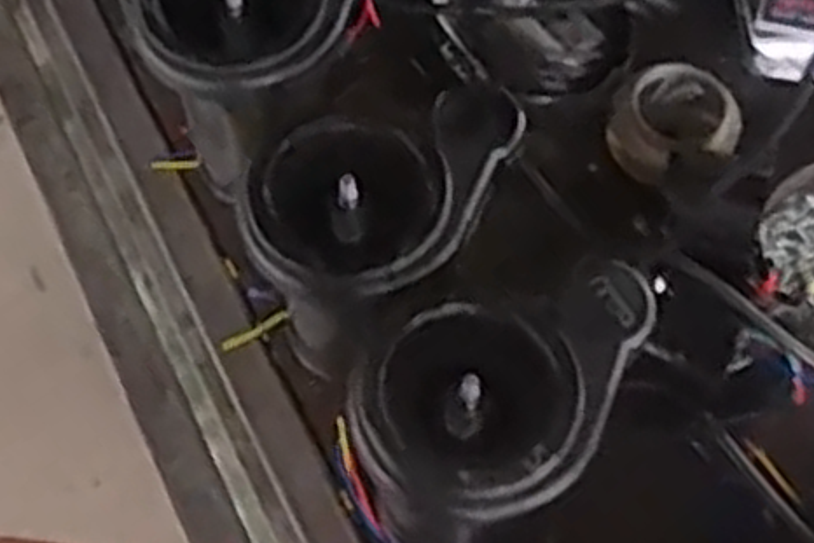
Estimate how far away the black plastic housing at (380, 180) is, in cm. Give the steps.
Edge pixels: (235, 206), (524, 136)
Physical size ≈ 16.8 cm
Apparent size = sqrt((524 - 235)^2 + (206 - 136)^2) = 297 px
Focal length ≈ 1210 px
Depth = focal length * physical size / apparent size = 1210 * 16.8 / 297 = 68.4 cm
